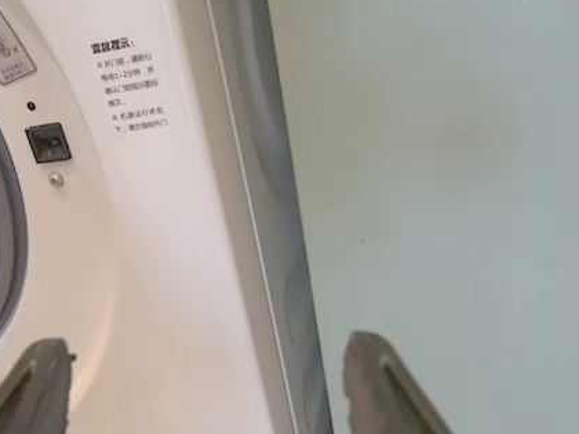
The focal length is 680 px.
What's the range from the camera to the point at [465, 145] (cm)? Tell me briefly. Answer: 34.1 cm from the camera.
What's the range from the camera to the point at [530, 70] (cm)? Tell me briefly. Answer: 32.2 cm from the camera.
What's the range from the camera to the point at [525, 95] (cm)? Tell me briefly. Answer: 32.7 cm from the camera.
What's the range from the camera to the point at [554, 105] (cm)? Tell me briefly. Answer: 32.9 cm from the camera.
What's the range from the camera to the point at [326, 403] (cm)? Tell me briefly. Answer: 44.9 cm from the camera.
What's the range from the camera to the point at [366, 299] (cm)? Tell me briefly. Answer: 39.1 cm from the camera.
